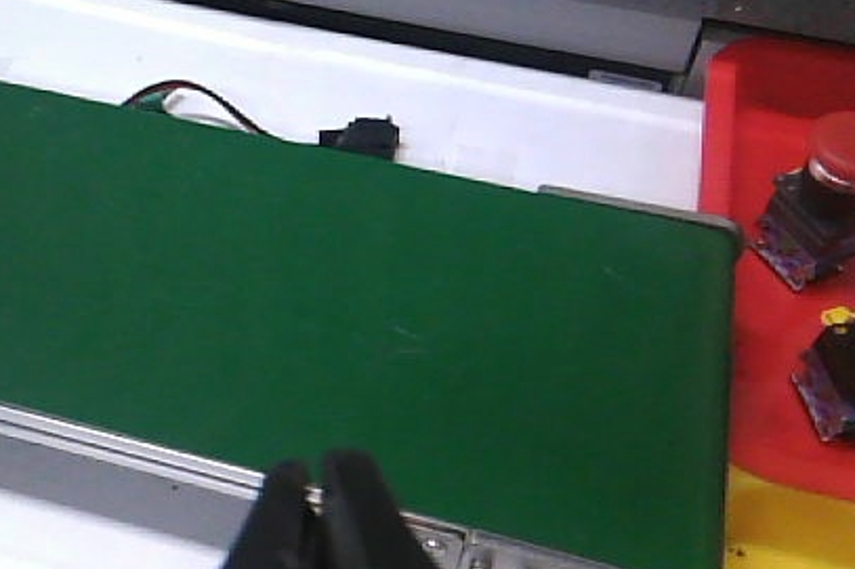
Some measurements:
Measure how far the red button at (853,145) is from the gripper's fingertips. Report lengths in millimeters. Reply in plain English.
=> Distance from the claw tips to the red button at (853,145) is estimated at 374 mm.
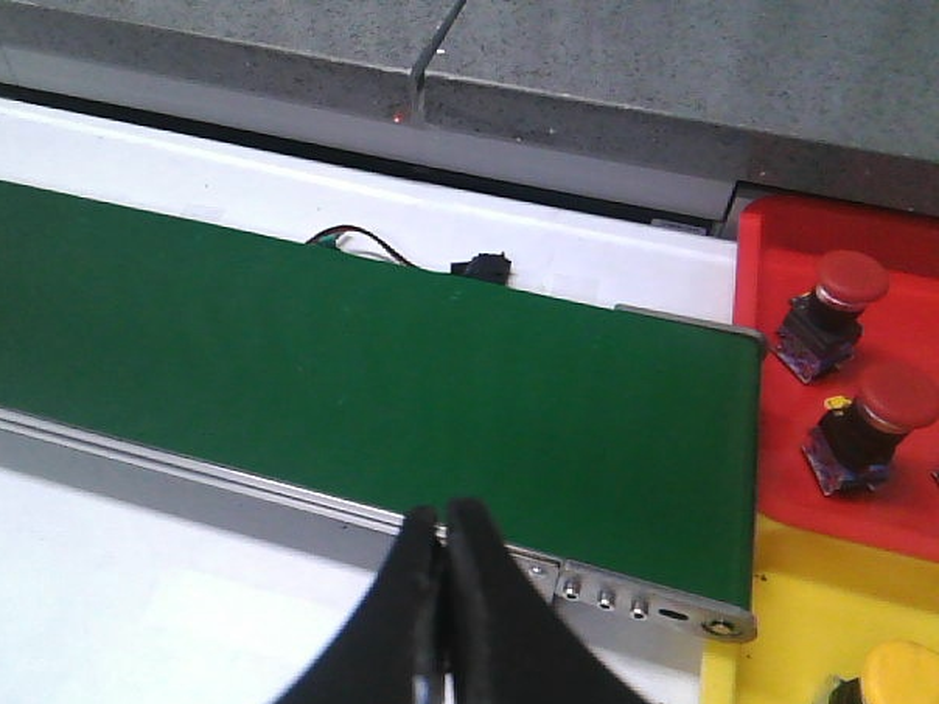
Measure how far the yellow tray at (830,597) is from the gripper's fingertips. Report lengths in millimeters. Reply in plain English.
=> Distance from the claw tips to the yellow tray at (830,597) is estimated at 335 mm.
